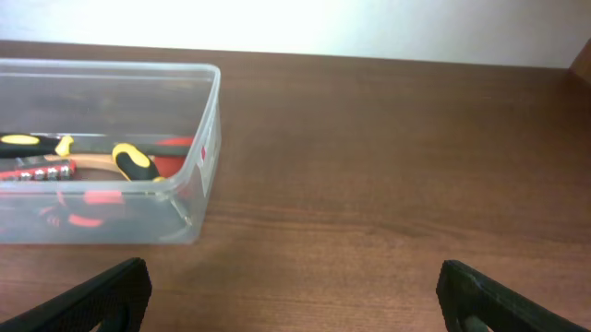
how much to nudge the hand left or right for the black-and-yellow screwdriver at (21, 146)

Maybe 30.2 cm left.

Is the container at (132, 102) on the left or right of the gripper as seen in the photo?

My answer: left.

How far is the container beyond where the jaws currently end, along the gripper axis?

28.2 cm from the fingertips.

What's the remaining forward stroke to the black-and-yellow screwdriver at (21, 146)?

23.4 cm forward.

